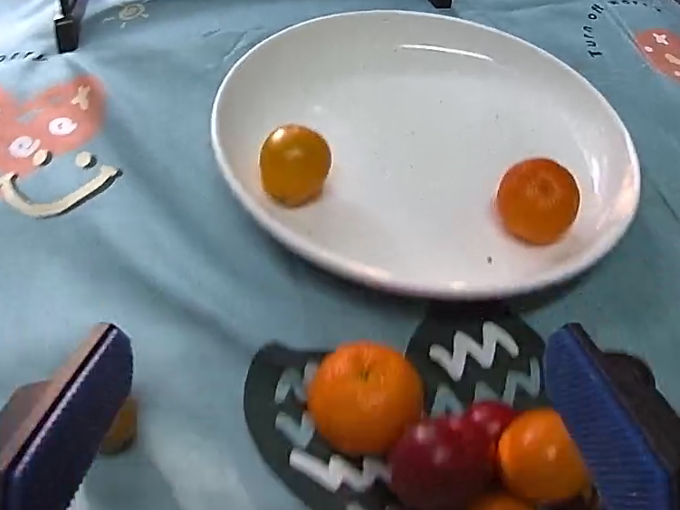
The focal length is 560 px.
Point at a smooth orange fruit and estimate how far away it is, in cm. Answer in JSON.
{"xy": [540, 189], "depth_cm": 27.3}
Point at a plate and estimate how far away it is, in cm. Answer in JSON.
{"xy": [424, 107], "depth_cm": 37.4}
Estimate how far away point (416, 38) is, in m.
0.41
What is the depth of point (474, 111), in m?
0.37
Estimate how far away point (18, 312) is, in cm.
24.1
